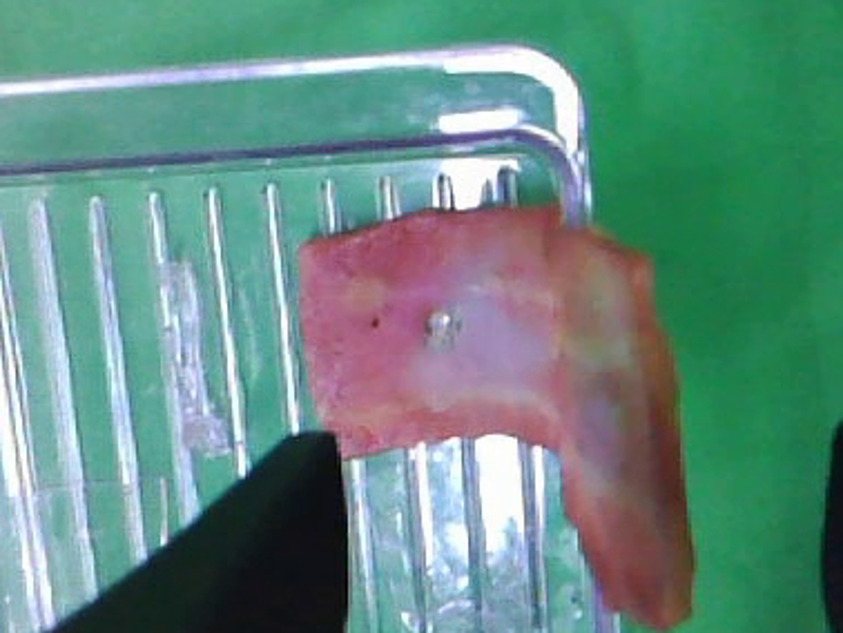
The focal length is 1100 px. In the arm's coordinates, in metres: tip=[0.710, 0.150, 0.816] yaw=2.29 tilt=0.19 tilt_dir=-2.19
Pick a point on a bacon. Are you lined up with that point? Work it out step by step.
Bacon: at (496, 366)
Spot straight below the gripper: (580, 482)
Error right in the picture ≈ -0.017 m
Error up in the picture ≈ -0.010 m, after correcting for the viewing angle (in raw pixels, the point is above the landing spot)
Picture right, in the arm's axes = (cos(yaw), sin(yaw)) = (cos(2.29), sin(2.29)) = (-0.659, 0.752)
Picture up, in the arm's axes = (-sin(yaw), cos(yaw)) = (-0.752, -0.659)
Move = error right × picture right + error up × picture up = -0.017 × (-0.659, 0.752) + (-0.010) × (-0.752, -0.659) = (0.019, -0.006) m
Target = tip + move = (0.710, 0.150) + (0.019, -0.006) = (0.729, 0.144) m
Distance to move = √(0.019² + (-0.006)²) = 0.01992 m
Lined up (within 0.02 m)? 0.01992 < 0.02, so yes
